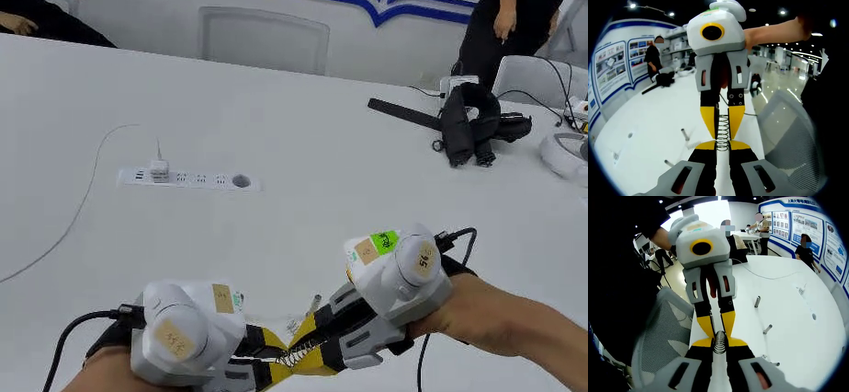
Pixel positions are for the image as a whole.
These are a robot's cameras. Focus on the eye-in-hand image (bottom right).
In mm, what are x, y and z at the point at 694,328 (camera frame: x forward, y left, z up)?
(302, 99, -119)

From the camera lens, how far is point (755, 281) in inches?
17.39

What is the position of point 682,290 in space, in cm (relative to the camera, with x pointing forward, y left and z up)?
(168.1, 79.4, 14.1)

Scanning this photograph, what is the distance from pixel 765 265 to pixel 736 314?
1.576 feet

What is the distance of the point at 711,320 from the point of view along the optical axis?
126mm

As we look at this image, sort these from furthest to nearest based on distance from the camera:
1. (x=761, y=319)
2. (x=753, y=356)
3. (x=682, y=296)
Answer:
(x=682, y=296)
(x=761, y=319)
(x=753, y=356)

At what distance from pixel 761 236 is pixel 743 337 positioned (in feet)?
8.10

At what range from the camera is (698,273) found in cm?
13.1

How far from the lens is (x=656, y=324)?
0.22 m

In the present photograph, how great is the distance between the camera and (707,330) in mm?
123

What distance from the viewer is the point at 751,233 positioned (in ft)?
6.23

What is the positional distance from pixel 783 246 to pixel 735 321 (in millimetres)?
3222

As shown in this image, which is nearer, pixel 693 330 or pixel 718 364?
pixel 718 364

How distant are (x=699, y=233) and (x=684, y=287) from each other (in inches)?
71.79

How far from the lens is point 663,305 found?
26.4 cm

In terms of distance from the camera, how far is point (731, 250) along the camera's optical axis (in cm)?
49.7

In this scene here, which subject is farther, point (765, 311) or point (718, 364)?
point (765, 311)
